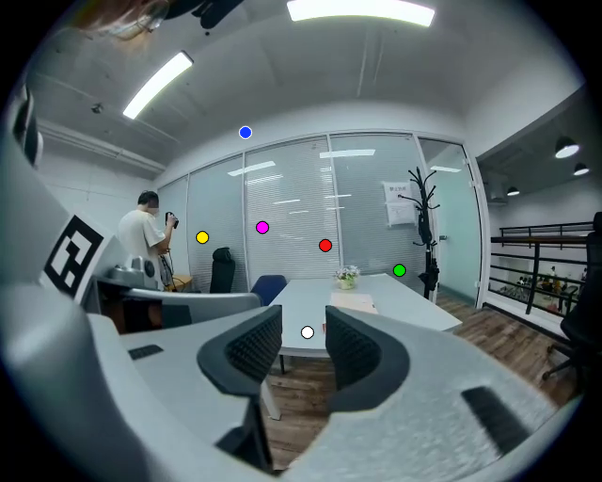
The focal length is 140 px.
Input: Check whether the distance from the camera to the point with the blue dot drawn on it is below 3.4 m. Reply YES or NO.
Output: YES
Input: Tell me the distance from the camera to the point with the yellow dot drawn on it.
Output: 1.73 m
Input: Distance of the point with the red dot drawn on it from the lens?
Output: 1.45 m
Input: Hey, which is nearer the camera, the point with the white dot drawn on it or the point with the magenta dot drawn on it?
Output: The point with the white dot drawn on it
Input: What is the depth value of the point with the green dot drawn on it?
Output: 1.31 m
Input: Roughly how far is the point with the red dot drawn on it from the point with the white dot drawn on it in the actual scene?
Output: 0.98 m
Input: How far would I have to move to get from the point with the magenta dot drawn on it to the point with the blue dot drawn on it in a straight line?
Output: 1.42 m
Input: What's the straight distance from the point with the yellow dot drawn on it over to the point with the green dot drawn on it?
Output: 2.48 m
